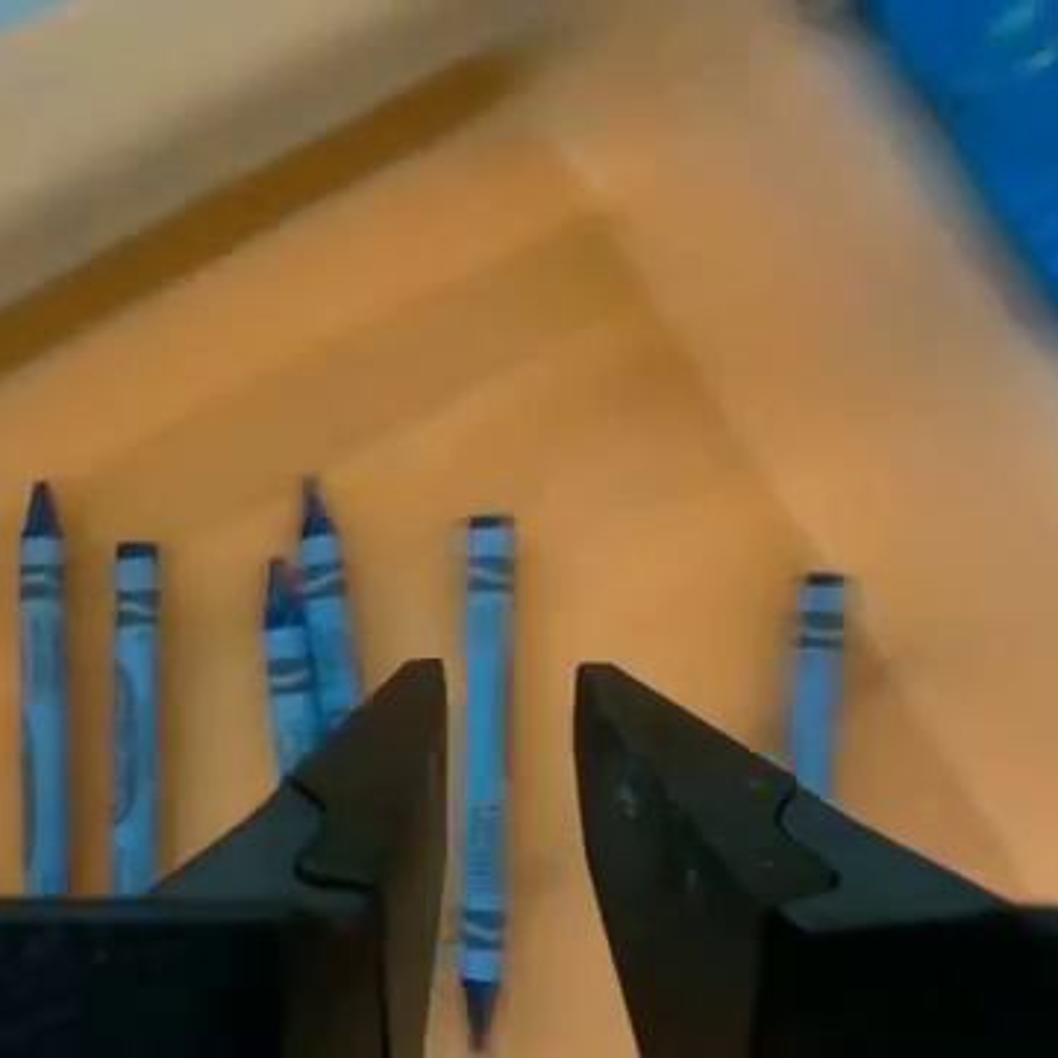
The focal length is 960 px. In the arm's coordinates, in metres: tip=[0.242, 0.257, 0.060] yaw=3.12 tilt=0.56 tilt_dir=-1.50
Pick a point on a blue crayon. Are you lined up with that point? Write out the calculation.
Blue crayon: at (136, 559)
Going straight down, the gripper lands at: (507, 717)
Error right in the image ~ -0.068 m
Error up in the image ~ 0.029 m
Image right, in the arm's axes = (cos(yaw), sin(yaw)) = (cos(3.12), sin(3.12)) = (-1.000, 0.022)
Image up, in the arm's axes = (-sin(yaw), cos(yaw)) = (-0.022, -1.000)
Move = error right * image right + error up * image up = -0.068 * (-1.000, 0.022) + 0.029 * (-0.022, -1.000) = (0.067, -0.030) m
Target = tip + move = (0.242, 0.257) + (0.067, -0.030) = (0.309, 0.227) m
Distance to move = sqrt(0.067**2 + (-0.030)**2) = 0.073 m
Lined up (within 0.02 m)? 0.073 >= 0.02, so no
